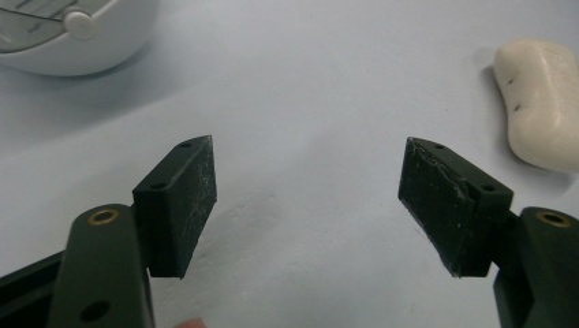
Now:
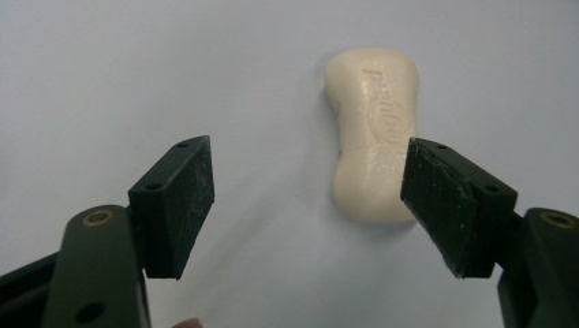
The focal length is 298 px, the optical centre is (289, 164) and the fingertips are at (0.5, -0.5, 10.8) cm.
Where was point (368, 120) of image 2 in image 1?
[553, 82]
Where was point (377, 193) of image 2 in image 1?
[566, 134]
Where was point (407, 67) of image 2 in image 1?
[573, 55]
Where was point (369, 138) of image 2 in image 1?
[556, 94]
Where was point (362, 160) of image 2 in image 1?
[551, 108]
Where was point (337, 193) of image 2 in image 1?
[523, 135]
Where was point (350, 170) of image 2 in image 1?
[537, 115]
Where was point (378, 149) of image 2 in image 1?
[565, 102]
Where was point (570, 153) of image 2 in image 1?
out of view
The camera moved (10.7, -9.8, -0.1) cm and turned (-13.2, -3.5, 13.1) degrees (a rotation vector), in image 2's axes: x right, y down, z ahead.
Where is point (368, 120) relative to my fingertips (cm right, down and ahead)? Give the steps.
In image 1: (553, 82)
Lens distortion: small
Corrected for the turn = (553, 82) rotated by (13.2, 3.5, -13.1) degrees = (586, -81)
Parallax in x = 586 − 368 = 218 px
Pixels from centre = 586 − 289 = 297 px
Depth = (focal length × move right − pixels from centre × move ahead) / parallax = (298 × 10.7 − 297 × (-0.1)) / 218 = (3188.6 − (-29.7)) / 218 = 3218.3 / 218 = 14.8 cm
Right of the camera = (x − centre x) × depth / focal length = (368 − 289) × 14.8 / 298 = 3.9 cm
Down from the camera = (y − centre y) × depth / focal length = (120 − 164) × 14.8 / 298 = -2.2 cm
From the fingertips = (right, down, depth) − fingertips = (3.9, -2.2, 14.8) − (0.5, -0.5, 10.8) = (3.4, -1.7, 4.0) cm
Would closing now pinch that exact spot? no
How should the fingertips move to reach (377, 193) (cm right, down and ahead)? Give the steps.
In image 1: (566, 134)
Lens distortion: small
Corrected for the turn = (566, 134) rotated by (13.2, 3.5, -13.1) degrees = (602, -18)
Parallax in x = 602 − 377 = 225 px
Pixels from centre = 602 − 289 = 313 px
Depth = (focal length × move right − pixels from centre × move ahead) / parallax = (298 × 10.7 − 313 × (-0.1)) / 225 = (3188.6 − (-31.3)) / 225 = 3219.9 / 225 = 14.3 cm
Right of the camera = (x − centre x) × depth / focal length = (377 − 289) × 14.3 / 298 = 4.2 cm
Down from the camera = (y − centre y) × depth / focal length = (193 − 164) × 14.3 / 298 = 1.4 cm
From the fingertips = (right, down, depth) − fingertips = (4.2, 1.4, 14.3) − (0.5, -0.5, 10.8) = (3.7, 1.9, 3.5) cm
Would closing now pinch that exact spot? no
